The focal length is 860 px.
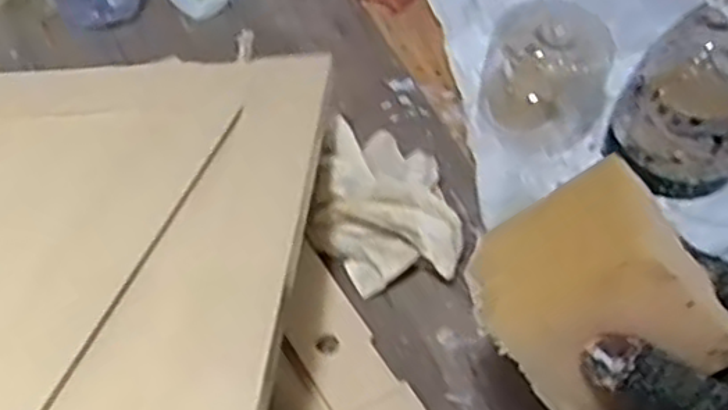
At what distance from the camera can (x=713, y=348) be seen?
1.054 feet

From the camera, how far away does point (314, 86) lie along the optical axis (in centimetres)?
53.7

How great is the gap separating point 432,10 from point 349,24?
0.242 ft

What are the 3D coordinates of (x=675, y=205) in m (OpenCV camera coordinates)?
(0.226, 0.001, 0.634)

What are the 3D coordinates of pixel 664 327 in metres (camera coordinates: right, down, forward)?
(0.111, 0.045, 0.317)

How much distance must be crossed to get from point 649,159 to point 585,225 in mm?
349

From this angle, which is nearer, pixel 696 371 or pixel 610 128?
pixel 696 371

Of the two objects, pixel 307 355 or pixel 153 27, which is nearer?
pixel 307 355

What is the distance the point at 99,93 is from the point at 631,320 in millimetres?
388

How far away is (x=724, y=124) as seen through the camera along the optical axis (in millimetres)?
588

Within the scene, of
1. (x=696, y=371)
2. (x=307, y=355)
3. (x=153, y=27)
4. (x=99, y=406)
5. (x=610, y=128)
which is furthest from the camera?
(x=153, y=27)

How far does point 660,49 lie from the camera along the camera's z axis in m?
0.641

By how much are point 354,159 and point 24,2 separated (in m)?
0.348

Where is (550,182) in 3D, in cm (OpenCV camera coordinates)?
(13.8, -1.6, 64.3)

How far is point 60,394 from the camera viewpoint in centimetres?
37.8

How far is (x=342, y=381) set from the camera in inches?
19.87

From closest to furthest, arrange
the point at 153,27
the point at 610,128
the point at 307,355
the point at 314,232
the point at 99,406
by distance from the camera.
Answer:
the point at 99,406, the point at 307,355, the point at 314,232, the point at 610,128, the point at 153,27

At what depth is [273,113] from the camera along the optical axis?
1.709 feet

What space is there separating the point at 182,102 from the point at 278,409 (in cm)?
20.4

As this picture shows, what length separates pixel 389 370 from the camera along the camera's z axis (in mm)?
509

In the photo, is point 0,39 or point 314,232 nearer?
point 314,232

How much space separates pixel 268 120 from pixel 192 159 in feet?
0.173

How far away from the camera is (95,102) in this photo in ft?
1.838
